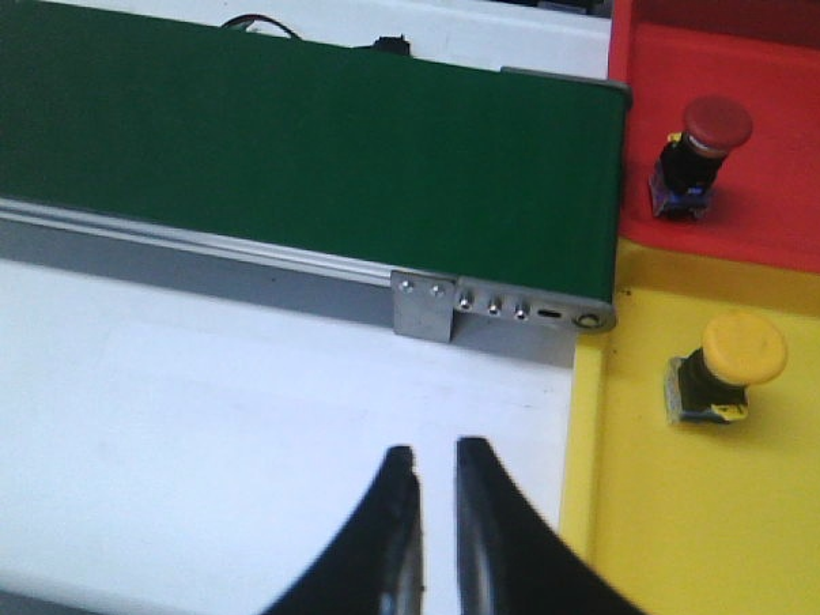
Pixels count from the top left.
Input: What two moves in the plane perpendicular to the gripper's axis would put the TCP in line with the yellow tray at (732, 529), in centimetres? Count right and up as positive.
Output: (14.8, -15.3)
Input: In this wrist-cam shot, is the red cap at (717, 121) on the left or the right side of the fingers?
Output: right
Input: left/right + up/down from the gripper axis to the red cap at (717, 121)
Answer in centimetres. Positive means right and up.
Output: (15.3, 3.8)
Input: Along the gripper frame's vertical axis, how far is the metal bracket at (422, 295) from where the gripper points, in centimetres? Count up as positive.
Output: -4.4
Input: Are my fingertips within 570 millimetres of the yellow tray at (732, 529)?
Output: Yes
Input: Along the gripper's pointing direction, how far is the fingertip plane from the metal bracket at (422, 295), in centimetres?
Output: 23.0
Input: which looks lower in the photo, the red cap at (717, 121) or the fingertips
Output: The fingertips
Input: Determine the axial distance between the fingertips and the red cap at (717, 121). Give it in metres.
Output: 0.289
